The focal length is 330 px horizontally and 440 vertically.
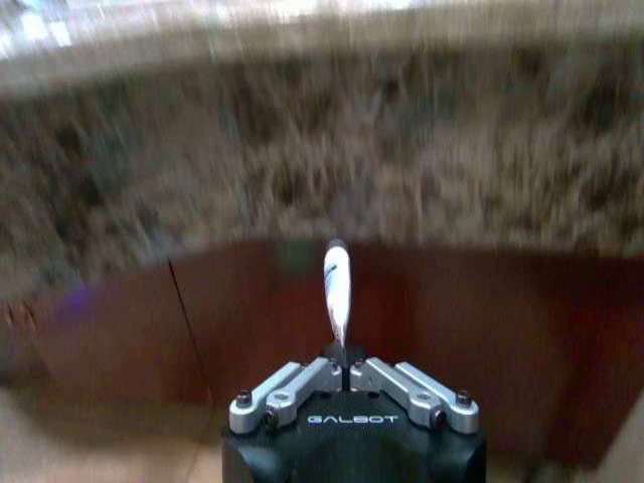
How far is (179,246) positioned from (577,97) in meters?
0.452

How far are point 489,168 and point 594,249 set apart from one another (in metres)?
0.147

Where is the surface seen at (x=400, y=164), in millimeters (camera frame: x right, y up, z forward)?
(86, 71, 370)

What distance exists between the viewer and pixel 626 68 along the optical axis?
0.915 feet

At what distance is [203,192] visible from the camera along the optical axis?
40.8 cm

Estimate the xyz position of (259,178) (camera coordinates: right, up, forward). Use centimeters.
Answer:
(-8.3, 6.6, 41.3)

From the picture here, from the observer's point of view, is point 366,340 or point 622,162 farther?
point 366,340

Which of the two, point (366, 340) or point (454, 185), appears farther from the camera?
point (366, 340)

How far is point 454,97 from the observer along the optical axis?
326 mm

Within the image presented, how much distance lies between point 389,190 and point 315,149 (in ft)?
0.310

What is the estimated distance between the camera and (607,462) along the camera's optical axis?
1.812ft

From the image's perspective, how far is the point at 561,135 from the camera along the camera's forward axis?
32.1 cm

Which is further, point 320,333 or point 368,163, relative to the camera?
point 320,333

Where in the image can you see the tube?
(336, 290)

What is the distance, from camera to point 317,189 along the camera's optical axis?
40.0cm

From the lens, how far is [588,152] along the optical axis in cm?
32.1

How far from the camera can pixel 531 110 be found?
31.7 centimetres

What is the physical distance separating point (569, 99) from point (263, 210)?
1.116ft
